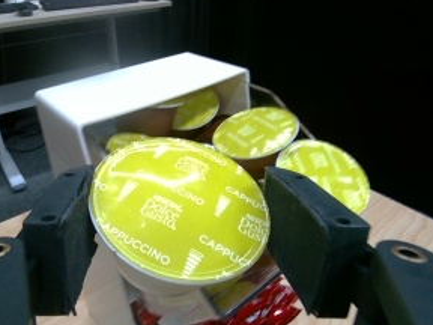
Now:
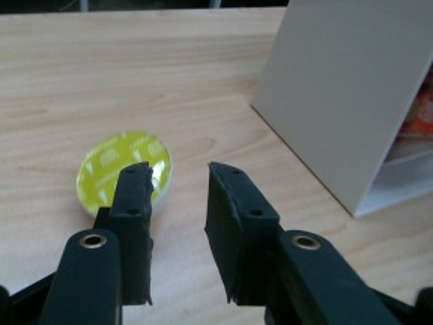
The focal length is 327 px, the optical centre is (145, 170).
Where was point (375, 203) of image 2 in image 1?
out of view
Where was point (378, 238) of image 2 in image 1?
out of view
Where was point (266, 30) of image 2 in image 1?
hidden
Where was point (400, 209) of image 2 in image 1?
out of view
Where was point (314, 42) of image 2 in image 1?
[96, 292]
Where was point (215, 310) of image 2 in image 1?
out of view
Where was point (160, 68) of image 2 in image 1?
hidden
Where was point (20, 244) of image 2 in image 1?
out of view
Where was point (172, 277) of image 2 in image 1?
out of view
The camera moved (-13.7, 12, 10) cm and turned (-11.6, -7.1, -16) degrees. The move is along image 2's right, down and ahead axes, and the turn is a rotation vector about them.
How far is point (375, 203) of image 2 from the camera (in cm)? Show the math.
Match in image 1: out of view, so can't triangulate
Depth ≈ 21.9 cm
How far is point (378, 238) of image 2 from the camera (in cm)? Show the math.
Match in image 1: out of view, so can't triangulate
Depth ≈ 20.2 cm
